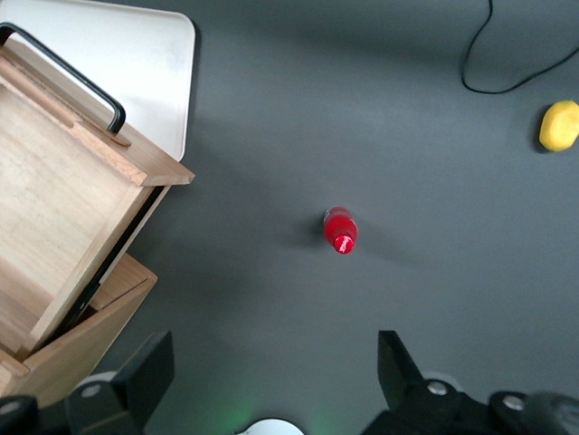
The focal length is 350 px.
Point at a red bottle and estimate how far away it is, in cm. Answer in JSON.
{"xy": [340, 230], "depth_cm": 49.7}
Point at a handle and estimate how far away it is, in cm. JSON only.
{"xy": [118, 124], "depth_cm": 38.8}
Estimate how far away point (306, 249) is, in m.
0.670
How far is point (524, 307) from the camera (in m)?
0.662
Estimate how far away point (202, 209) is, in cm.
66.9
